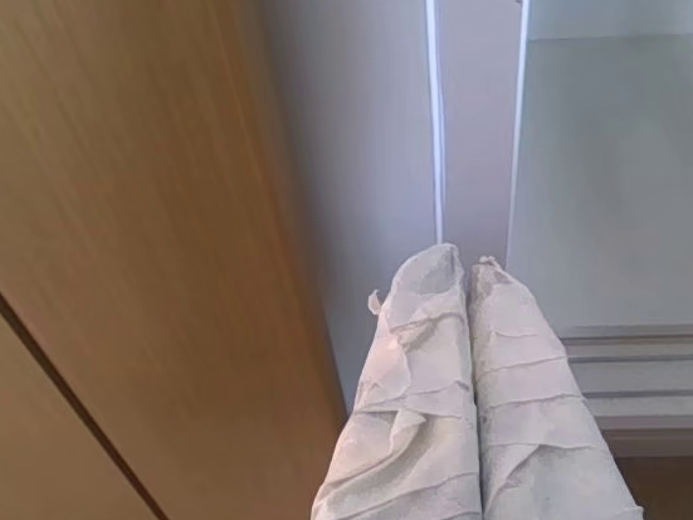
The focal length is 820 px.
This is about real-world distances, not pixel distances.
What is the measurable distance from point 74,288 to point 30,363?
6.4 centimetres

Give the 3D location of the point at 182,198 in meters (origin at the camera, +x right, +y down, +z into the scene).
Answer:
(-0.064, -0.024, 0.330)

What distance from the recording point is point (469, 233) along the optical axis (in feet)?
1.734

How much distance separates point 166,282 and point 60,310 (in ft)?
0.173

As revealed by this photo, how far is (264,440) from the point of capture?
0.475 meters

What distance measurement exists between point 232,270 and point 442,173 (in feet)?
0.577

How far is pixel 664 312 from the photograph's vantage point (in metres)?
0.801

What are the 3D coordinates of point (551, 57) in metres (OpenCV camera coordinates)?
(0.262, -0.256, 1.057)

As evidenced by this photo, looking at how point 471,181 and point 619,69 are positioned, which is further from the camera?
point 619,69

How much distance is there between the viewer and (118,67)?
284 mm

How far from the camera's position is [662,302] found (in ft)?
2.650

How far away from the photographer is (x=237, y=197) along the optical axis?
1.081ft

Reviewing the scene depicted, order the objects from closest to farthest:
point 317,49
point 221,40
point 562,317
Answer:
point 221,40, point 317,49, point 562,317

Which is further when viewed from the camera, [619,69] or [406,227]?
[619,69]

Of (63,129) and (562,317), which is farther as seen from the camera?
(562,317)

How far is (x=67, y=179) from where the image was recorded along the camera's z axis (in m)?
0.320

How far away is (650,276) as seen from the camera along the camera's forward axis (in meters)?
0.828

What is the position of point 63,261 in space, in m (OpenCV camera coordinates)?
(-0.119, 0.001, 0.353)

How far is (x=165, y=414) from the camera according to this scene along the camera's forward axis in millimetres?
449

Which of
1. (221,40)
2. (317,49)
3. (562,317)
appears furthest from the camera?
(562,317)

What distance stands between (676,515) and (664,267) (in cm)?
25.0

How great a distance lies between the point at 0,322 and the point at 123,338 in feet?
0.180

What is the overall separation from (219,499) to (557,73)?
726 mm
